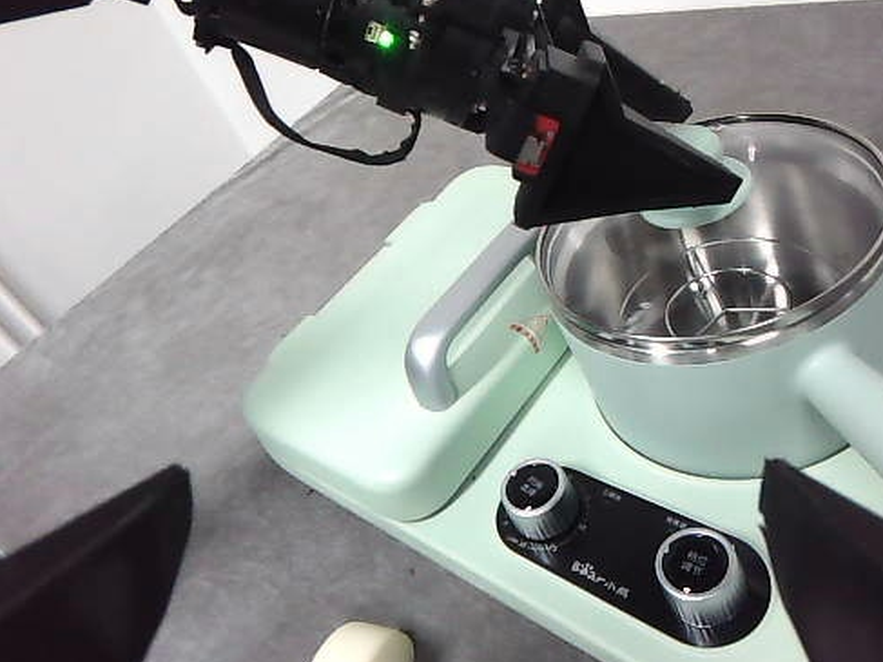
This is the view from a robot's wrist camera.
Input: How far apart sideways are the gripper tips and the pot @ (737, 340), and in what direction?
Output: right 10.0cm
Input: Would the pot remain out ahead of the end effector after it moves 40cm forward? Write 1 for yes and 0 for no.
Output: 0
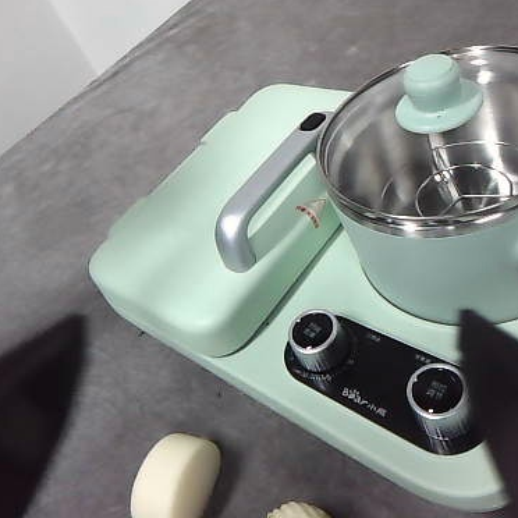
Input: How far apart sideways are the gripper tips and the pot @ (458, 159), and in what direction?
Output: right 11.7cm
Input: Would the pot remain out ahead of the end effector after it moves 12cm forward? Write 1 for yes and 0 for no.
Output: 1
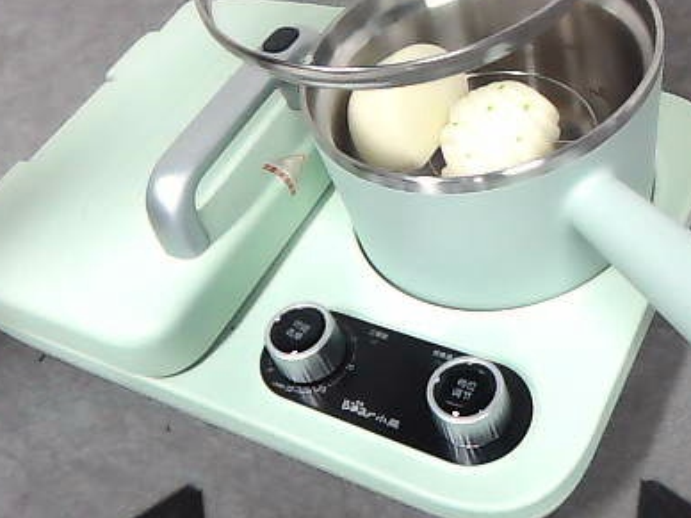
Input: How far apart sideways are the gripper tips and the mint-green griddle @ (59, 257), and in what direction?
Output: left 18.0cm
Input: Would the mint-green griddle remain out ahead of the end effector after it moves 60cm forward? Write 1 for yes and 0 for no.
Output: 0
